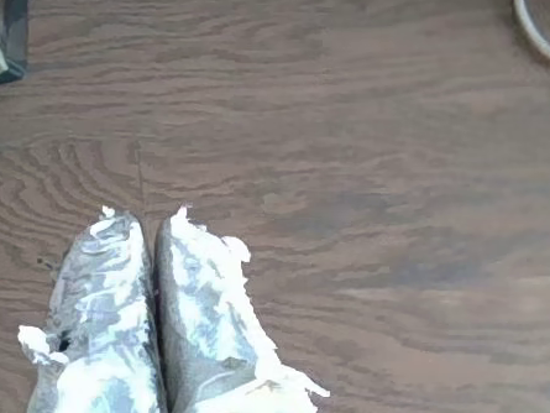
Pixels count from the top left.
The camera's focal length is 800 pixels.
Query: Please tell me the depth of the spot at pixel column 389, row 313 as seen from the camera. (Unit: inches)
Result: 25.5in
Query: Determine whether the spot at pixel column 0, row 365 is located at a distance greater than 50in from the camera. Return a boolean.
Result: false
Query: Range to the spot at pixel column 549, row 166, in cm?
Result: 69.2cm
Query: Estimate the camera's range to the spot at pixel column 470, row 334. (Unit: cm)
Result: 65.4cm
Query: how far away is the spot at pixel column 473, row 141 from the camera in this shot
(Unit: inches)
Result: 27.0in
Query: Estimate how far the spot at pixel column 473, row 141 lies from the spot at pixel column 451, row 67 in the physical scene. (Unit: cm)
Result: 6.2cm
